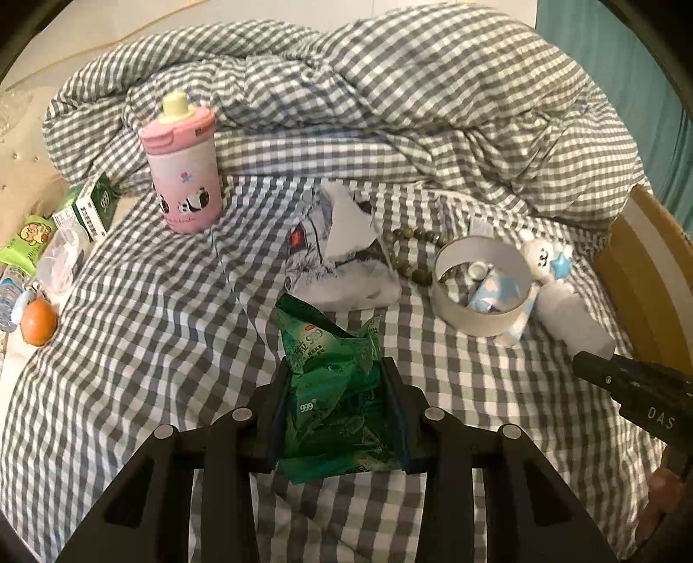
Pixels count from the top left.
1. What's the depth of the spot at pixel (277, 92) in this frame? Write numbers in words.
Twenty-four centimetres
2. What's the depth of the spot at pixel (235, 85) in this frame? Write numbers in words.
Twenty-four centimetres
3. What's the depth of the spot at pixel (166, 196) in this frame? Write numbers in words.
Twenty-four centimetres
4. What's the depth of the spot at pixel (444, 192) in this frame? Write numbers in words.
Thirty-four centimetres
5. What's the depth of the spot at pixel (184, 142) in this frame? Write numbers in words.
Nineteen centimetres
